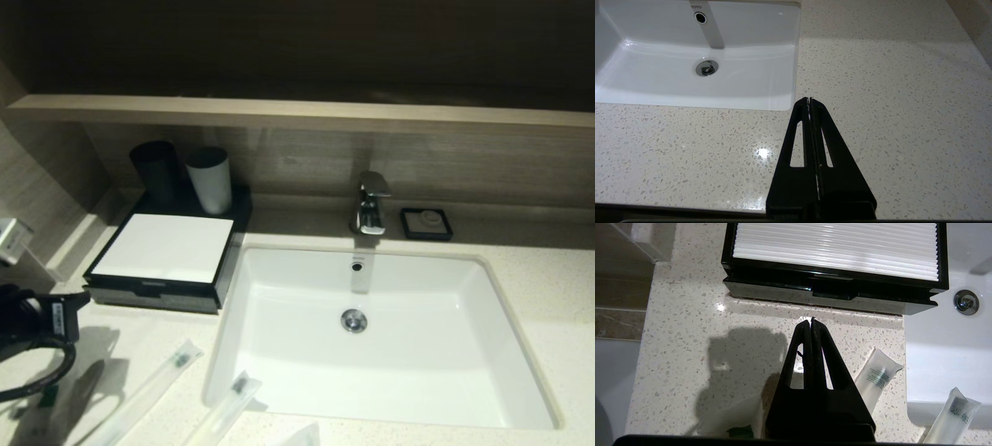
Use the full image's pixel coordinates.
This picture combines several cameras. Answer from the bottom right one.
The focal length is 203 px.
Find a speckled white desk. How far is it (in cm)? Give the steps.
Location: (687, 325)
Edge pixels: (644, 327), (904, 335)
Apparent span = √((904 - 644)² + (335 - 327)²) = 260 px
Real span ≈ 30.6 cm
Distance from the camera = focal length · real span / apparent span = 203 · 30.6 / 260 = 23.9 cm
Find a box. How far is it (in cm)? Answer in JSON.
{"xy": [833, 289], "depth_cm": 19.9}
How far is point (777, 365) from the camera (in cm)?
23.2
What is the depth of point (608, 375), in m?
0.43
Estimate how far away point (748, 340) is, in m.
0.23
